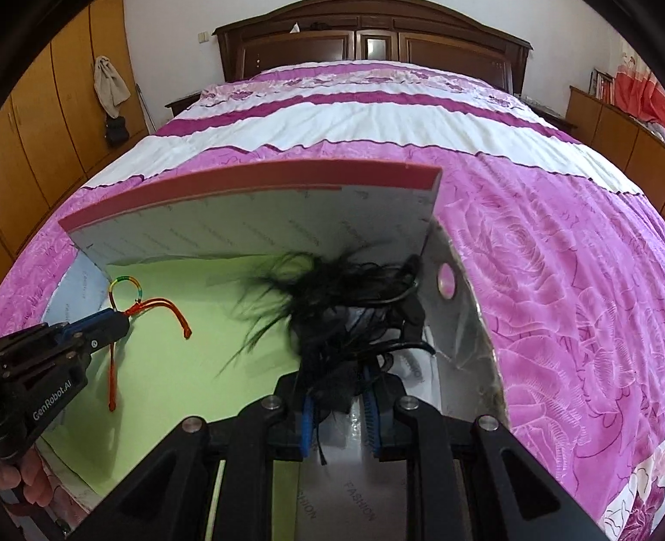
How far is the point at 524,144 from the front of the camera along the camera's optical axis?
1.264ft

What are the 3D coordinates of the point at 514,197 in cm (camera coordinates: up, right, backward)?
(8.1, 19.2, -22.6)

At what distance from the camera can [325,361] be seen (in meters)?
0.102

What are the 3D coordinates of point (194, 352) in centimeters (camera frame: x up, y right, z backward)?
(-4.8, -8.4, -14.0)

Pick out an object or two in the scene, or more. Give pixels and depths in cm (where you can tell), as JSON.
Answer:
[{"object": "black feathered hair clip", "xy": [337, 298]}, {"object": "red-edged lid", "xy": [250, 186], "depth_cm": 11.2}, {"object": "dark headboard", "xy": [371, 43]}]

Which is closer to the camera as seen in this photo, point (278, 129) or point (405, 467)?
point (405, 467)

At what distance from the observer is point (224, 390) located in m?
0.124

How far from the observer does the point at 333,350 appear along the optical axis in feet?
0.350

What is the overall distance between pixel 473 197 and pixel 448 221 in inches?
2.29

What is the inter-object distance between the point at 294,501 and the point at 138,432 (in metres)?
0.102

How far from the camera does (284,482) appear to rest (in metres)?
0.090

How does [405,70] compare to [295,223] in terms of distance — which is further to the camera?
[405,70]

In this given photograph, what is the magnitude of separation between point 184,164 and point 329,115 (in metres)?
0.275

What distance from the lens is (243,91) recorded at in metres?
0.900

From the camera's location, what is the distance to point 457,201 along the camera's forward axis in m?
0.214

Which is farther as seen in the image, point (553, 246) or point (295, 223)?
point (553, 246)

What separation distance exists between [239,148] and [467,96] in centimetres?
85.1

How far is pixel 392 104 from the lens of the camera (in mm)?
506
